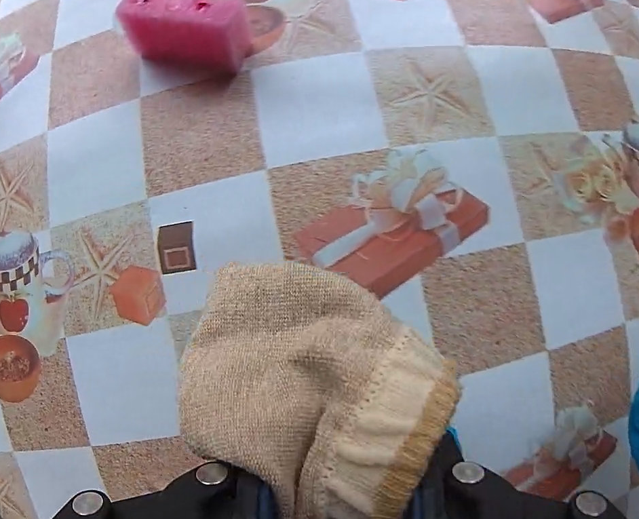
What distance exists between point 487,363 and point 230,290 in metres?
0.158

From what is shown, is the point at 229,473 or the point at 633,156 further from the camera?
the point at 633,156

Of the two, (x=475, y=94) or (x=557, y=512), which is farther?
(x=475, y=94)

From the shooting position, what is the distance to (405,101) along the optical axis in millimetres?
220

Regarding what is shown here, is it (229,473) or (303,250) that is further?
(303,250)

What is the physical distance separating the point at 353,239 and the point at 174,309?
98mm

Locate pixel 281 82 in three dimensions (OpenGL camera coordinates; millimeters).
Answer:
(-22, 99, -219)

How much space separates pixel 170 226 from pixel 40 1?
9.00 inches

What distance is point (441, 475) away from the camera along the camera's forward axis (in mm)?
76

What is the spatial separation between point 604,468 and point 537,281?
13.9 centimetres

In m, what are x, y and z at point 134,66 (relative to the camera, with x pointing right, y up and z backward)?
(-0.113, 0.119, -0.217)

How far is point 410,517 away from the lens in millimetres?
71

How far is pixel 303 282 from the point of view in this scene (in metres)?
0.104

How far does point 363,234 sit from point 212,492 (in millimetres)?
157

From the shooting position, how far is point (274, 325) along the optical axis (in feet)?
0.331

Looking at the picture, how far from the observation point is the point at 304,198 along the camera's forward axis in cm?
21.2

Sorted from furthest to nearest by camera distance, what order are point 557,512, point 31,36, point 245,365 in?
point 31,36 → point 245,365 → point 557,512

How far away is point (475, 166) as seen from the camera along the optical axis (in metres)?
0.218

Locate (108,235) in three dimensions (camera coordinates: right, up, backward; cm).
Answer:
(-11.4, 1.4, -20.6)

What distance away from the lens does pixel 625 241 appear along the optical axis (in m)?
0.217

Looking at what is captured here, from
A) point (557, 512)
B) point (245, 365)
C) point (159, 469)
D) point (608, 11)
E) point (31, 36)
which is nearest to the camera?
point (557, 512)

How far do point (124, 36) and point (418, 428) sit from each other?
27.0 centimetres

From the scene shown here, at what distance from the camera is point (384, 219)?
0.212 metres
